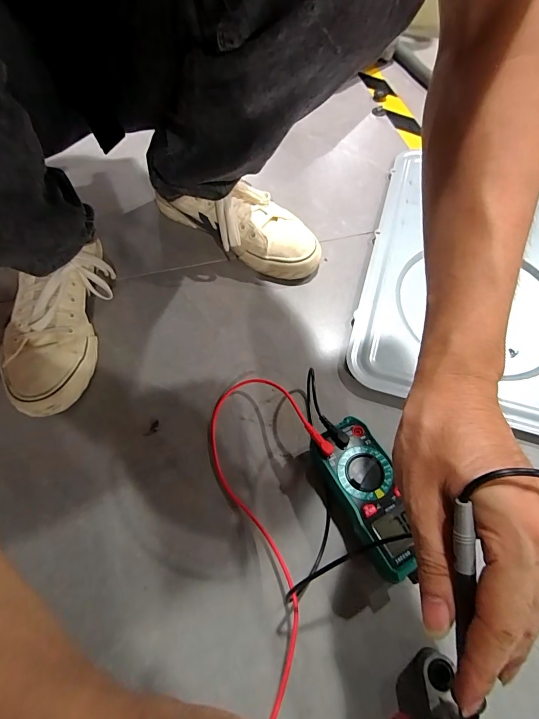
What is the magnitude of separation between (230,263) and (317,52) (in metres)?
0.324

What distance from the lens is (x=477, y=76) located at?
20.9 cm

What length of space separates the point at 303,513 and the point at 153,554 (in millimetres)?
146

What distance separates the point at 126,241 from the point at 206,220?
0.459ft

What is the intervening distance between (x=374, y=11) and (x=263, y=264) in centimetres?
31.9

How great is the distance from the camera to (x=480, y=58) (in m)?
0.207

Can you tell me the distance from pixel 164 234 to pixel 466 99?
437 mm

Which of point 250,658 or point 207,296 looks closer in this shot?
point 250,658

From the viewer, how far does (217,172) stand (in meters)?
0.358

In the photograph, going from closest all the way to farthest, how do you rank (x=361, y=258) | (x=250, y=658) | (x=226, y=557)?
(x=250, y=658)
(x=226, y=557)
(x=361, y=258)

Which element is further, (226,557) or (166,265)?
(166,265)

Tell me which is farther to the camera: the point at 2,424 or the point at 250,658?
the point at 2,424

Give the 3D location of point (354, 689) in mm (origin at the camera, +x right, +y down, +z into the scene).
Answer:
(69, 266, 302)

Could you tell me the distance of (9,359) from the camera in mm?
414

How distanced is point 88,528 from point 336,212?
51.8 cm

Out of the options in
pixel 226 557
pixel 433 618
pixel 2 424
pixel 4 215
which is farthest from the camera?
pixel 2 424

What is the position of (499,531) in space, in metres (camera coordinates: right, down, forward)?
(0.099, 0.074, 0.159)

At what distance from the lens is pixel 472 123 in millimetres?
210

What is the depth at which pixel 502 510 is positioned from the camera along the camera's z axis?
160 mm

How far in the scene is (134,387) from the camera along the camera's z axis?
436mm

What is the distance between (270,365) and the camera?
44.7 cm

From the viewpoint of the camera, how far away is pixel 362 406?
415 millimetres

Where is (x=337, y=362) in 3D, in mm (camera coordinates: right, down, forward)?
(82, 4, 447)
